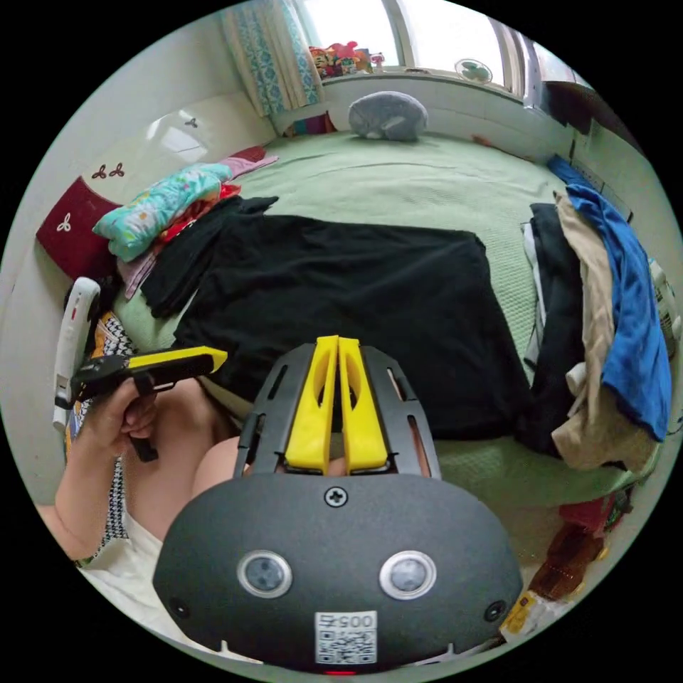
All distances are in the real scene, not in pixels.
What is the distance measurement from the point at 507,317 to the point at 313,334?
0.24m

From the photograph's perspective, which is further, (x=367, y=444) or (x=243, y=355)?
(x=243, y=355)

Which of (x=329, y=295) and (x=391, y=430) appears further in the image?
(x=329, y=295)

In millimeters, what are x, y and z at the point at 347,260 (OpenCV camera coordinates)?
(5, -120, 268)

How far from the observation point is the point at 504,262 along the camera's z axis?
8.73 inches

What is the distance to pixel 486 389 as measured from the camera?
0.16 meters

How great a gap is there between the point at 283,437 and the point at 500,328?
232 mm

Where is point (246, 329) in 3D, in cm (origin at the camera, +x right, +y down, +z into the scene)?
(-13.4, -2.1, 25.3)

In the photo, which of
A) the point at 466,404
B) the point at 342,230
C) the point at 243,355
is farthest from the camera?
the point at 342,230

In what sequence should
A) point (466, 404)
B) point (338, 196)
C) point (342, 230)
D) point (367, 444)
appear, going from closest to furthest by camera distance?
point (367, 444) → point (466, 404) → point (342, 230) → point (338, 196)

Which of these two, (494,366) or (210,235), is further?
(210,235)

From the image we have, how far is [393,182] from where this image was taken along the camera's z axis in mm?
367

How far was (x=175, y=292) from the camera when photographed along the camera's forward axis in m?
0.32

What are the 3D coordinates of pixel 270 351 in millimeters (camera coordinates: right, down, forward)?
(-89, 9, 229)

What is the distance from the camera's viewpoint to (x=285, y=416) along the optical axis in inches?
2.78

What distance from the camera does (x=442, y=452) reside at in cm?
16.4

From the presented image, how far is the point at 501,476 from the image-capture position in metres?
0.14

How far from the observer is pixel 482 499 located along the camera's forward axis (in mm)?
148

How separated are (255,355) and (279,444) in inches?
7.57

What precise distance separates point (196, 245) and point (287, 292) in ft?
1.09

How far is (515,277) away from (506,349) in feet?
0.41

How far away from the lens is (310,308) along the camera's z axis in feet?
0.80

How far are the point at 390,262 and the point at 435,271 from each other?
0.06 meters
